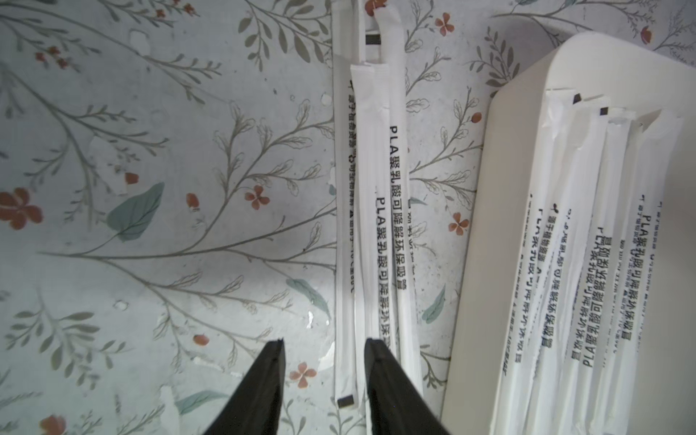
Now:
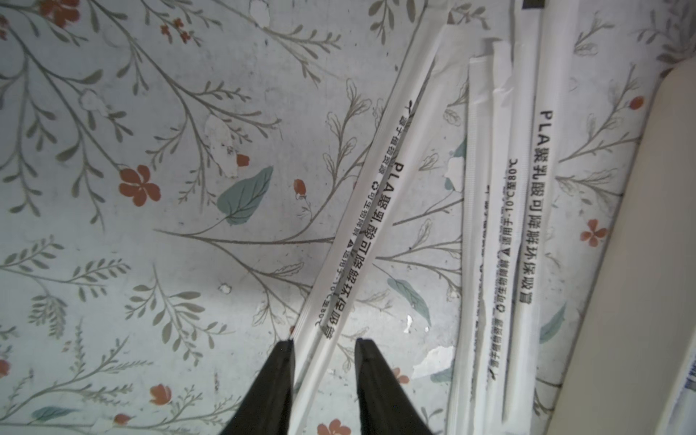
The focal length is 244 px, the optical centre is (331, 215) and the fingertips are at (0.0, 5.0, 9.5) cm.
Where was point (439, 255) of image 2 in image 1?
[331, 254]
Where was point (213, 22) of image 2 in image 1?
[92, 50]
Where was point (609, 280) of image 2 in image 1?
[471, 262]
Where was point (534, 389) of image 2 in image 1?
[427, 365]
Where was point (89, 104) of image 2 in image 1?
out of view
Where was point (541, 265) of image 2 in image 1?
[414, 254]
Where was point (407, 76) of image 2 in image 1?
[286, 98]
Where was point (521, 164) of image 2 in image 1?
[389, 169]
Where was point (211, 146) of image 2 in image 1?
[97, 166]
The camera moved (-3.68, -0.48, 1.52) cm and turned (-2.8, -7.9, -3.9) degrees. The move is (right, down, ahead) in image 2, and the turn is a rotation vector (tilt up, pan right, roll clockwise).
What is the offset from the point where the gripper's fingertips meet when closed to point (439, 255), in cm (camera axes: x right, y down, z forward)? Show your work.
Match in image 1: (331, 254)
Lens distortion: small
Without the rotation = (331, 254) rotated by (2.8, 7.9, 3.9) degrees = (362, 243)
Disparity in x = 362 - 439 = -77 px
Pixels from centre = 362 - 331 = 31 px
Depth = (focal length × move right - pixels from centre × move ahead) / disparity = (244 × (-3.68) - 31 × 1.52) / (-77) = (-897.92 - 47.12) / (-77) = -945.04 / (-77) = 12.3 cm
Right of the camera = (x - centre x) × depth / focal length = (439 - 331) × 12.3 / 244 = 5.4 cm
Down from the camera = (y - centre y) × depth / focal length = (255 - 215) × 12.3 / 244 = 2.0 cm
From the fingertips = (right, down, depth) - fingertips = (5.4, 2.0, 12.3) - (0.0, 5.0, 9.5) = (5.4, -3.0, 2.8) cm
Between the fingers? no
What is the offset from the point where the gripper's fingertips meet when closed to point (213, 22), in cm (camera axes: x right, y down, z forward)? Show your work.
Match in image 1: (92, 50)
Lens distortion: small
Without the rotation = (92, 50) rotated by (2.8, 7.9, 3.9) degrees = (155, 38)
Disparity in x = 155 - 213 = -58 px
Pixels from centre = 155 - 331 = -176 px
Depth = (focal length × move right - pixels from centre × move ahead) / disparity = (244 × (-3.68) - (-176) × 1.52) / (-58) = (-897.92 - (-267.52)) / (-58) = -630.4 / (-58) = 10.9 cm
Right of the camera ≈ -5.3 cm
Down from the camera ≈ -8.1 cm
From the fingertips = (right, down, depth) - fingertips = (-5.3, -8.1, 10.9) - (0.0, 5.0, 9.5) = (-5.3, -13.1, 1.4) cm
Between the fingers? no
